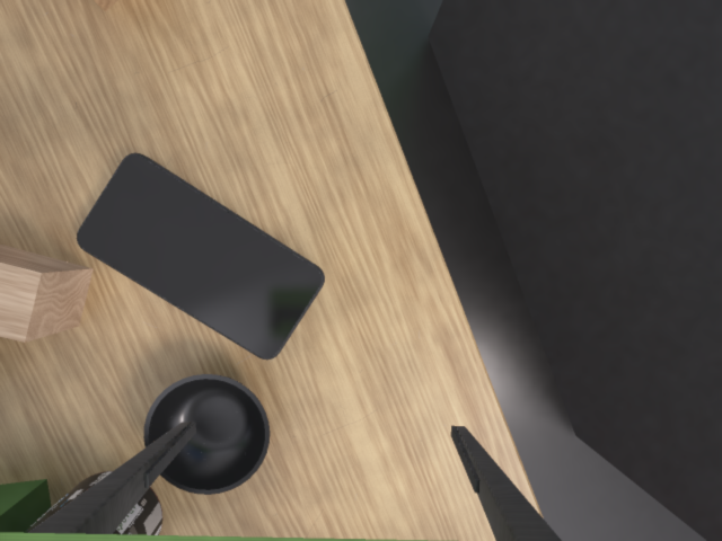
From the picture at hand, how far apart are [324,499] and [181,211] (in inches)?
8.74

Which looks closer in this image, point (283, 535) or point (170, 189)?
point (170, 189)

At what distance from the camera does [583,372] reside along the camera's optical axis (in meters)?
0.904

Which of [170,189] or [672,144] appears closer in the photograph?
[170,189]

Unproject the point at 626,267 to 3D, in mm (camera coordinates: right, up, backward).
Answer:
(437, 5, -627)

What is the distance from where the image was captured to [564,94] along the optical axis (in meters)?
0.609

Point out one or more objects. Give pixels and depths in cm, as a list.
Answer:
- bowl [218, 436]: 26.0 cm
- phone [200, 256]: 24.8 cm

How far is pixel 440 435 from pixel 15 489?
11.25 inches

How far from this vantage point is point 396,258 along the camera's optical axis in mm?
263

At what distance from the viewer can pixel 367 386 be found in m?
0.268

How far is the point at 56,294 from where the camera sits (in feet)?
0.740

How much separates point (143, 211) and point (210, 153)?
0.056 m

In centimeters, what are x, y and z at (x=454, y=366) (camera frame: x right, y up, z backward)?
(6.6, -6.8, -27.0)

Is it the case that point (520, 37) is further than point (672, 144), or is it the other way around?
point (520, 37)

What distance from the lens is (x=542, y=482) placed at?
1.099m

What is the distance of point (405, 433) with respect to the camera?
10.68 inches

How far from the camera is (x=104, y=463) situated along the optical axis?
0.856ft

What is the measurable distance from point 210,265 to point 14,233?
13.0 cm
